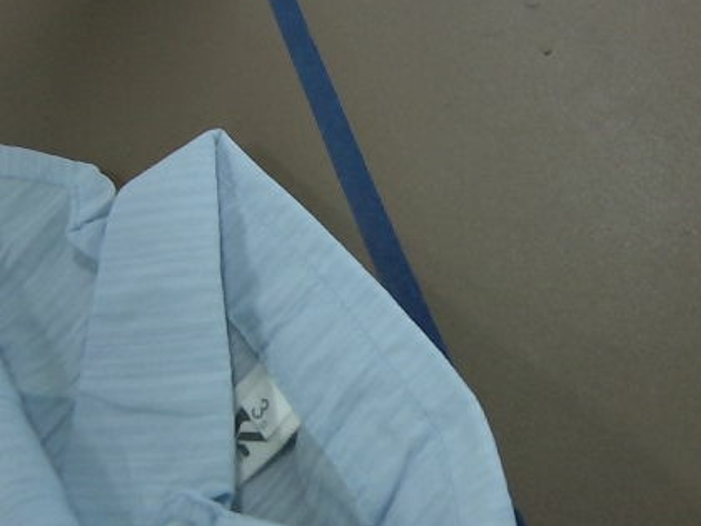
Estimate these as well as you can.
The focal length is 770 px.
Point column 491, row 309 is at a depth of 21.6 centimetres.
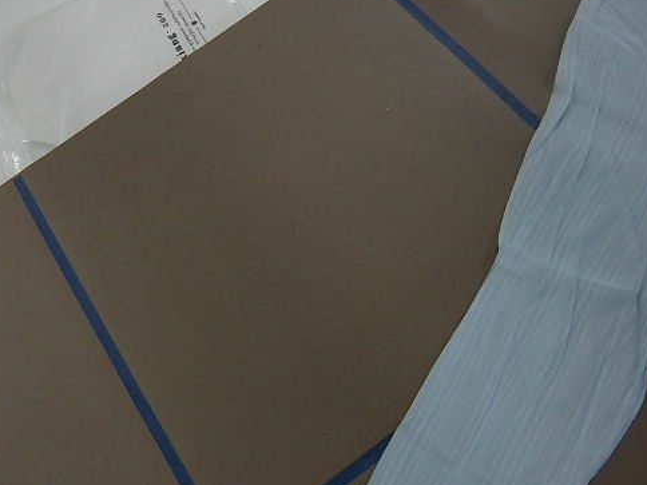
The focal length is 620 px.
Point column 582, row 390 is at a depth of 46.0 centimetres.
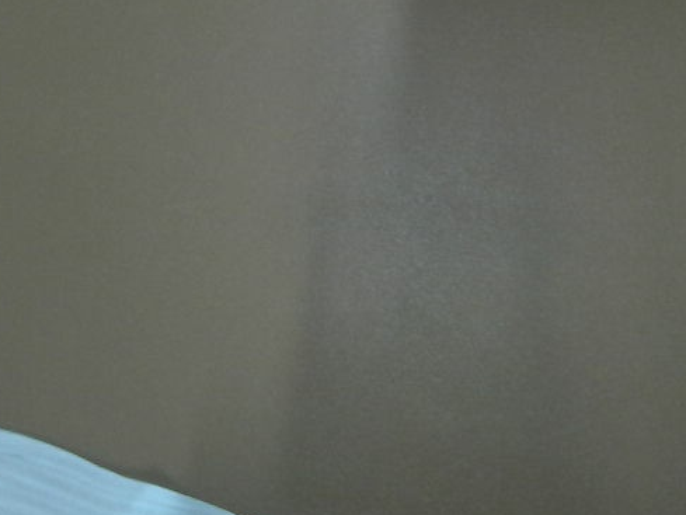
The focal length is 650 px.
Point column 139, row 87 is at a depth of 24.1 centimetres.
